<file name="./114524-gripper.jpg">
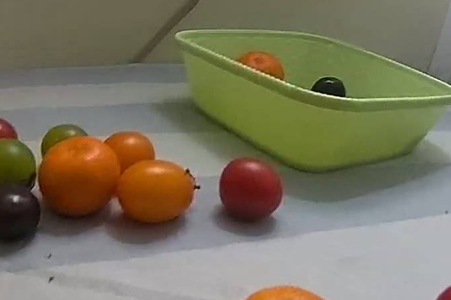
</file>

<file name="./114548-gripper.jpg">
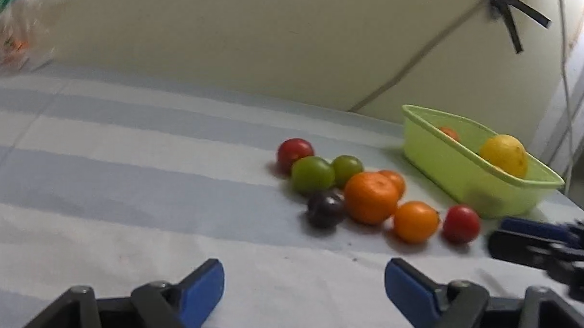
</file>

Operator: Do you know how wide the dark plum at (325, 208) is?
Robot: 2.6 centimetres
